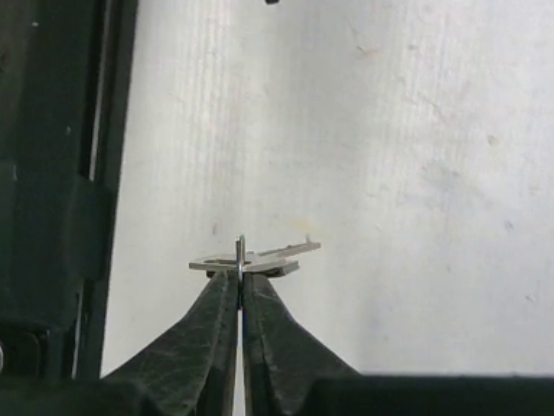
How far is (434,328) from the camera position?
29.6cm

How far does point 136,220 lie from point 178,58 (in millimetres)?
92

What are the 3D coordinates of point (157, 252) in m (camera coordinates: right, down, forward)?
(-0.066, 0.024, 0.313)

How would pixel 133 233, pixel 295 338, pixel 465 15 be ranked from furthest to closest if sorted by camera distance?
pixel 133 233, pixel 465 15, pixel 295 338

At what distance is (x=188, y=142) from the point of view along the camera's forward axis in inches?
12.20

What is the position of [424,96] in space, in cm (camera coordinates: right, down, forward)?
(7.5, -5.7, 29.5)

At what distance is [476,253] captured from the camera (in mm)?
294

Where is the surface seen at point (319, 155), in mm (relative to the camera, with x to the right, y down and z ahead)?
(22, -28, 301)

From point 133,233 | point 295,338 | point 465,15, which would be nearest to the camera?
point 295,338

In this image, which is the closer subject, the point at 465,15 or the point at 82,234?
the point at 465,15

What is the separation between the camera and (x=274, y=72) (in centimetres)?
30.3

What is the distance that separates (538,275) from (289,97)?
0.512ft

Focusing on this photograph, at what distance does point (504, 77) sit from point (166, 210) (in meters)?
0.189

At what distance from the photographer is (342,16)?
0.979ft

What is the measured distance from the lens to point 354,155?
0.299 meters

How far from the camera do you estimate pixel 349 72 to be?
29.9 centimetres

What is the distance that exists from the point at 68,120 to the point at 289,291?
157 mm

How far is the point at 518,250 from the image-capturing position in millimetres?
291

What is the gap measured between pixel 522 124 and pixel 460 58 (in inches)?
1.79

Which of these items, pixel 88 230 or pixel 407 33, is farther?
pixel 88 230

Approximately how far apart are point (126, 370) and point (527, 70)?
0.269m

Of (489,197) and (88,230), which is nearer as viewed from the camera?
(489,197)

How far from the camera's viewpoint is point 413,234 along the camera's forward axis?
0.297 metres
